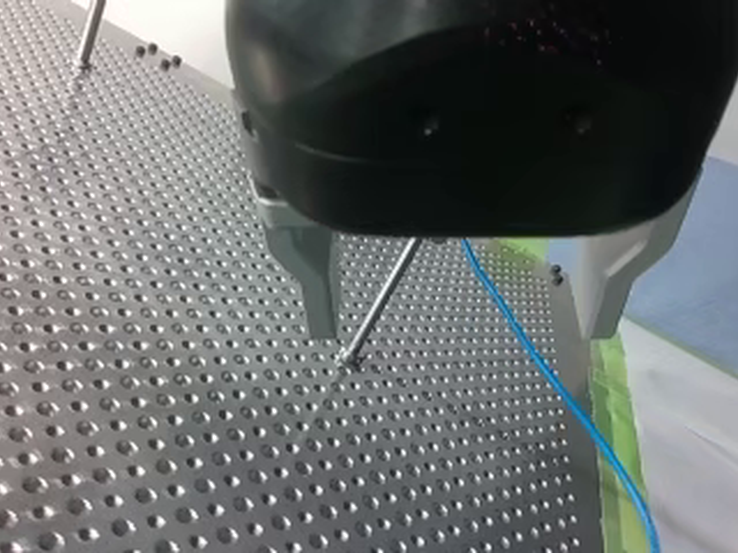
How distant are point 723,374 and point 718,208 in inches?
15.97

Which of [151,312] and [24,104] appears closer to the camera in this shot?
[151,312]

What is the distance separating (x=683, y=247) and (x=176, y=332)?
2.892ft

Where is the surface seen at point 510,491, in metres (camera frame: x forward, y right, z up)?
(0.428, 0.088, -0.134)

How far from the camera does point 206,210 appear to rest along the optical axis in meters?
0.56

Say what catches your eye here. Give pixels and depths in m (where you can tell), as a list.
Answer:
- cable [556, 385]
- post [381, 296]: 0.450 m

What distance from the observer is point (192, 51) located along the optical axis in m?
1.28

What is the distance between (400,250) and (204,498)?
1.242 feet

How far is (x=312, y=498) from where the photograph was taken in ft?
1.16

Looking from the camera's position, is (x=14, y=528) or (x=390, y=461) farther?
(x=390, y=461)

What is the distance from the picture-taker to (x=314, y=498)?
0.35m

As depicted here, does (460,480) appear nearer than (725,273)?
Yes

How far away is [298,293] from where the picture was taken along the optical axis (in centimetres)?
51.3

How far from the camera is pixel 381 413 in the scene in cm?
43.7

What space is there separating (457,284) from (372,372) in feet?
0.70

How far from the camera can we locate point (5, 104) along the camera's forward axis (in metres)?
0.55

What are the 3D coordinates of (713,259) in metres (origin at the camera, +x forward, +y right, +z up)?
(1.053, 0.528, 0.027)

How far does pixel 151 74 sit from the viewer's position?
74.7cm
